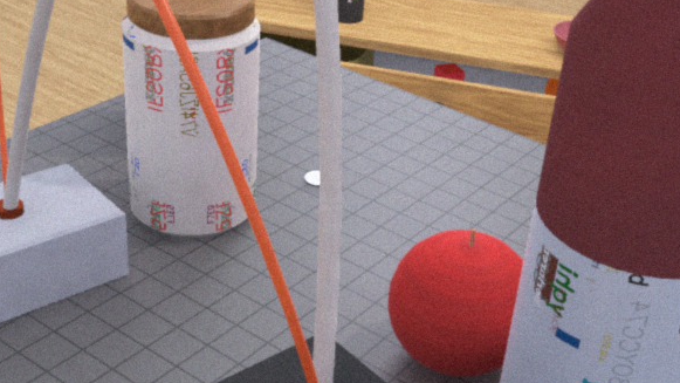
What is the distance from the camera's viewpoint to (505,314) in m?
0.511

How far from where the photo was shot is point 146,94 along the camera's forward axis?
1.968 ft

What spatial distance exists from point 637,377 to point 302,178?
36.9cm

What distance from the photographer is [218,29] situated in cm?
58.1

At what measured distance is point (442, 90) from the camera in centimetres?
163.8

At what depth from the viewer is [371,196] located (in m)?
0.712

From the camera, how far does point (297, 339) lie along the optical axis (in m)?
0.327

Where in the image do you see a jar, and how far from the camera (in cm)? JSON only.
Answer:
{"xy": [171, 113], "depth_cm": 59.9}

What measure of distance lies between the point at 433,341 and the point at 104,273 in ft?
0.680

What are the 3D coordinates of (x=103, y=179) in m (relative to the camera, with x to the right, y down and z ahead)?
(-0.165, -0.008, 0.707)

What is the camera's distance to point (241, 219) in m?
0.659

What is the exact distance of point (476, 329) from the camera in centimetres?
50.8

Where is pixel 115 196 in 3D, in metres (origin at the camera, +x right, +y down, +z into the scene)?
(-0.153, 0.003, 0.689)
